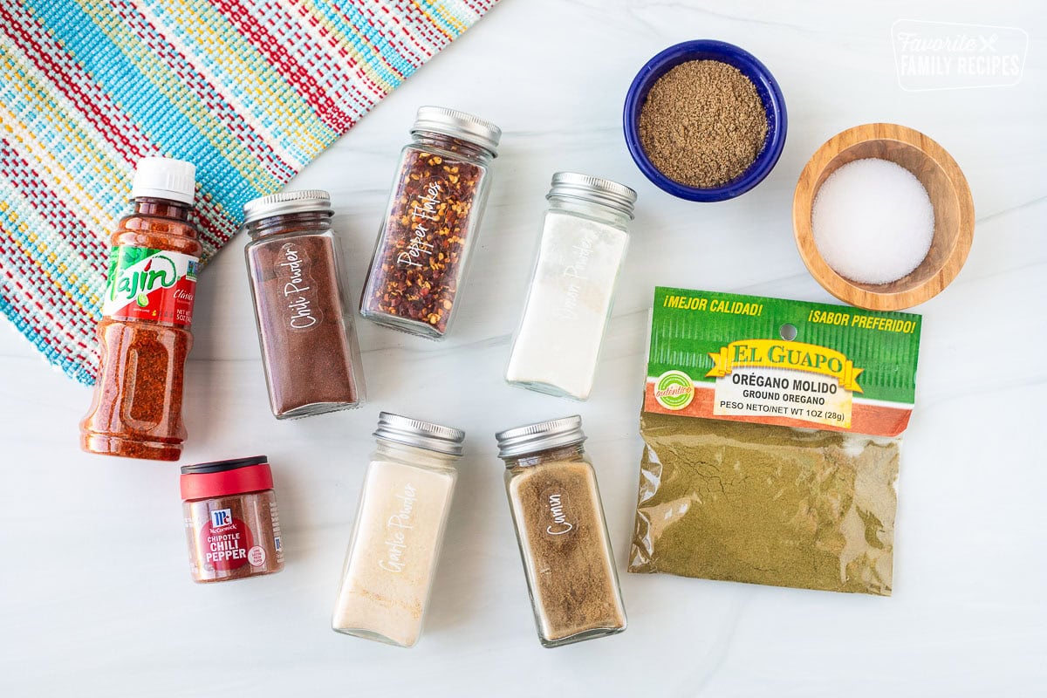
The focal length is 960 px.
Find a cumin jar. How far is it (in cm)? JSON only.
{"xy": [561, 531], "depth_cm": 46.4}
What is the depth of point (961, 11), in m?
0.516
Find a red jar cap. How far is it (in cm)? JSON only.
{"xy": [226, 477], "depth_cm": 46.6}
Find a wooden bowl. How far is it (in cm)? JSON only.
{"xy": [935, 187], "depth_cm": 48.0}
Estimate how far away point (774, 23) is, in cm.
51.0
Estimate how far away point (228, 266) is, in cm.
50.3
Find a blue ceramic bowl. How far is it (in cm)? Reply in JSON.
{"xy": [749, 72], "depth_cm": 48.4}
